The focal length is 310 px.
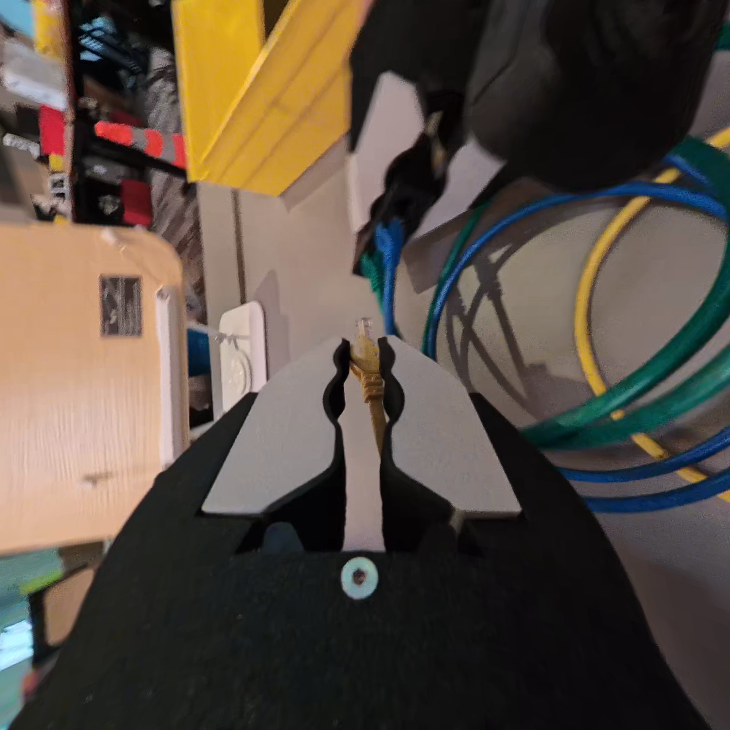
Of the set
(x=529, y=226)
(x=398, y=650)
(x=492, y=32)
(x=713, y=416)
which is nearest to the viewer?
(x=398, y=650)

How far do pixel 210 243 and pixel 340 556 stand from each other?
0.663m

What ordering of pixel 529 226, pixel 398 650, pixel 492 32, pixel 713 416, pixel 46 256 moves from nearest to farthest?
pixel 398 650
pixel 492 32
pixel 713 416
pixel 529 226
pixel 46 256

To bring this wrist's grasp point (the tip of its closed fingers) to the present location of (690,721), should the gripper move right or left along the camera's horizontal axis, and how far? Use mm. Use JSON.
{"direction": "right", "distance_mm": 43}

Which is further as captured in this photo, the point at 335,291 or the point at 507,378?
the point at 335,291

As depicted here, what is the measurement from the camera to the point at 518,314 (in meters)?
0.201

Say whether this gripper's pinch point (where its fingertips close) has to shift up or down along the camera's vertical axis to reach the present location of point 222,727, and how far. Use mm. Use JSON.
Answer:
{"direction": "down", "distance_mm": 53}

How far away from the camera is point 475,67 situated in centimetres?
6.8

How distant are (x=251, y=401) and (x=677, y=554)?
21.6 cm

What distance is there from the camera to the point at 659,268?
0.504ft

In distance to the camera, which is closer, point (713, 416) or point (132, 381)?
point (713, 416)

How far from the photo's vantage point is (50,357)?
1.063 feet

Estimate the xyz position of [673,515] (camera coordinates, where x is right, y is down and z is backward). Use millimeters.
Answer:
(154, 75, -153)

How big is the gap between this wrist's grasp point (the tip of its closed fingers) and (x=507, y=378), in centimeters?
11.9

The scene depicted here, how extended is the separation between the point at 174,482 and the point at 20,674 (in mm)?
7370

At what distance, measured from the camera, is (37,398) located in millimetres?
321

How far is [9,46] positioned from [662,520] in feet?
10.184

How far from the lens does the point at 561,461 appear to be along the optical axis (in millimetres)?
187

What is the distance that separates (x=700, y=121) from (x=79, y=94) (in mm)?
3059

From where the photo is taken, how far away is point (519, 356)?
202mm

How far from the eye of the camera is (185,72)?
343 mm

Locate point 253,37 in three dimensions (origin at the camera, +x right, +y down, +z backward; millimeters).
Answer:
(-137, -404, -377)

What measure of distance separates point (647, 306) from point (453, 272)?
0.109 meters

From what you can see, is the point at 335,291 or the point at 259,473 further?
the point at 335,291

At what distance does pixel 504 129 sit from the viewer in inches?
2.38

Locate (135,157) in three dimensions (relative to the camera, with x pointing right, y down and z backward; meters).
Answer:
(-1.683, -1.523, -2.250)

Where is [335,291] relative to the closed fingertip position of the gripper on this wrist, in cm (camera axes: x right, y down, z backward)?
(-3.0, -7.0, -18.9)
